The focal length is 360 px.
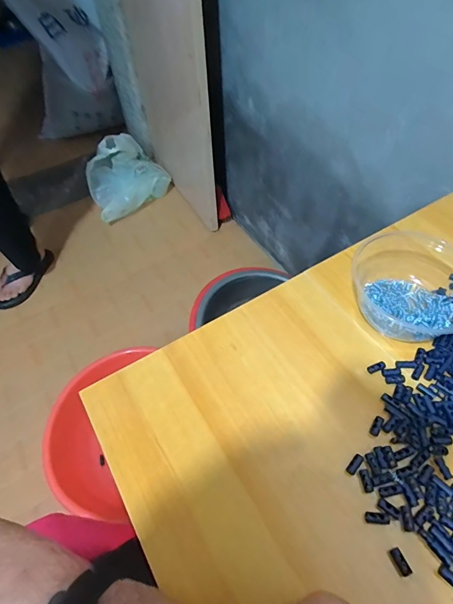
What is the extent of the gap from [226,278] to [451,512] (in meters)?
0.634

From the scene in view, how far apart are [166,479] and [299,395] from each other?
15.0 cm

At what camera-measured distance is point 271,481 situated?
0.320 m

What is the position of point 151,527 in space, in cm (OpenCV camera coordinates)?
(-6.2, 18.6, 29.9)

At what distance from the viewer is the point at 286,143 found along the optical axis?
2.745ft

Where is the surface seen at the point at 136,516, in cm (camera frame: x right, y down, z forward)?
(-7.5, 18.0, 30.4)

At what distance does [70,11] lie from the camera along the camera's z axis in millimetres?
1160

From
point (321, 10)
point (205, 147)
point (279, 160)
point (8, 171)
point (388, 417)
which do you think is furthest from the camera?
point (8, 171)

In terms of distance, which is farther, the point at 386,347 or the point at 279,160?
the point at 279,160

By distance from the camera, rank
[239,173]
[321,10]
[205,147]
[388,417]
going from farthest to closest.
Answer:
1. [239,173]
2. [205,147]
3. [321,10]
4. [388,417]

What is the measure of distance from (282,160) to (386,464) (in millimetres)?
752

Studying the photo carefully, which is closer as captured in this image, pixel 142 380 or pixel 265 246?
pixel 142 380

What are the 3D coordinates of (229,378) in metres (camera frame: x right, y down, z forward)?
(0.003, 0.081, 0.383)

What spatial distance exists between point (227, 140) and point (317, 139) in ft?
1.328

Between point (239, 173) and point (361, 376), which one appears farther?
point (239, 173)

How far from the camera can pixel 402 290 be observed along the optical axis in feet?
1.417

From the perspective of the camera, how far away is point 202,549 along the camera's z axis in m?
0.291

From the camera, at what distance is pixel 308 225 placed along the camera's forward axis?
900mm

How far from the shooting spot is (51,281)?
109.8 centimetres

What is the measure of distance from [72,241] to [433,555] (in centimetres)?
119.3

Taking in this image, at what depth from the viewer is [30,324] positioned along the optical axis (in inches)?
41.90

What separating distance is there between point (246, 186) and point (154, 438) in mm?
955

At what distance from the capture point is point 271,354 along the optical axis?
0.398 m
